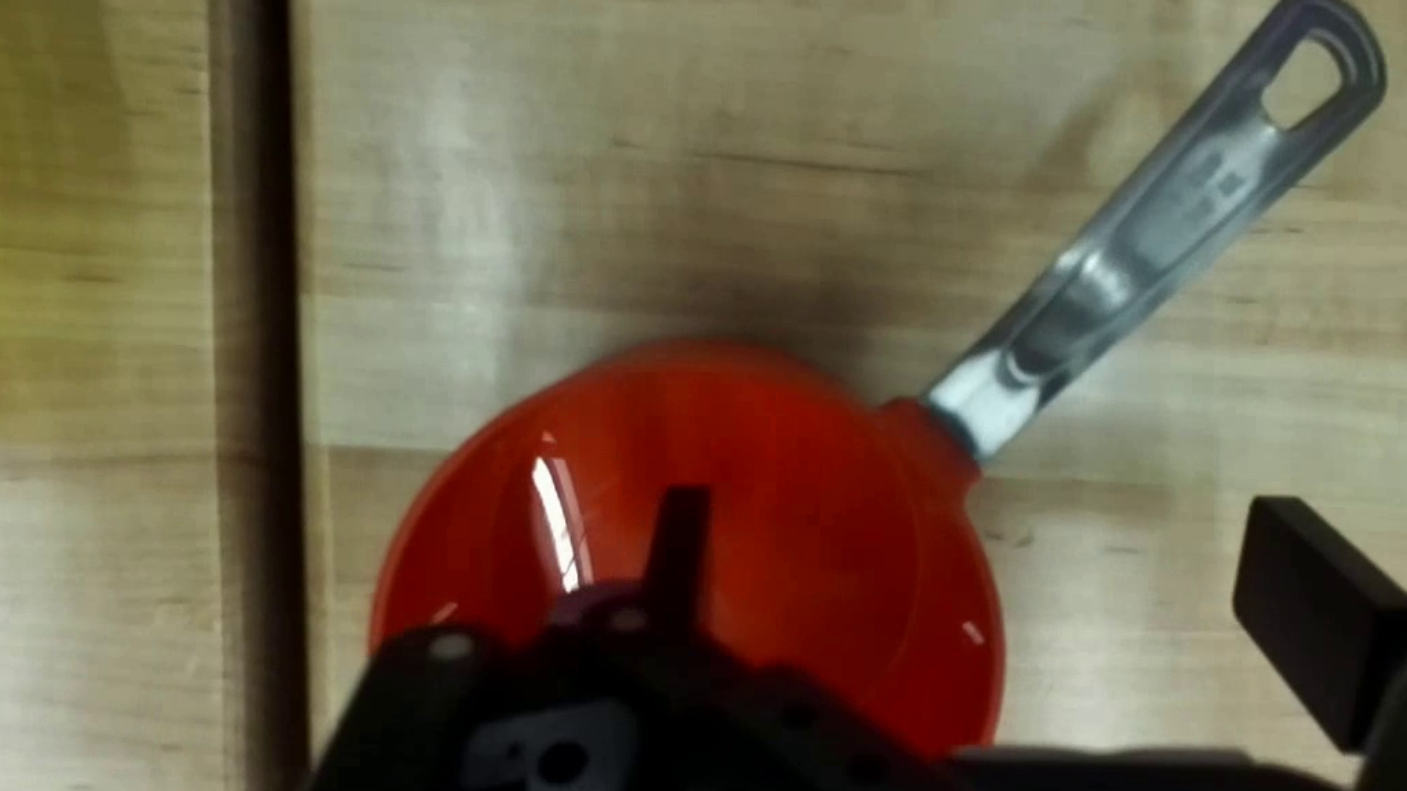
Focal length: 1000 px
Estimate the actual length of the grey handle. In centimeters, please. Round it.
8 cm
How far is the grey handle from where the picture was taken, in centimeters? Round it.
14 cm
